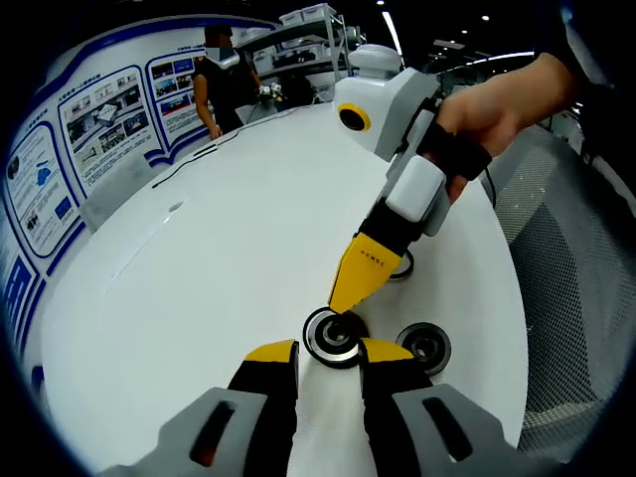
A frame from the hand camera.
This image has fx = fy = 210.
Would you say the wheel @ <335, 336> sits under 7.6 cm away from the camera?
A) No
B) Yes
A)

Report the depth value at pixel <366, 259>.
A) 10.9 cm
B) 5.2 cm
A)

From the camera's point of view, how much farther is pixel <226, 137> than pixel <197, 290>?
A) 24.9 cm
B) 73.4 cm
C) 42.7 cm
B)

What's the depth of pixel <206, 307> in this frame?
A) 18.5 cm
B) 2.4 cm
C) 4.8 cm
D) 9.4 cm
A)

depth from camera for pixel <195, 341>
A) 28.8 cm
B) 4.6 cm
C) 8.5 cm
D) 15.7 cm
D)

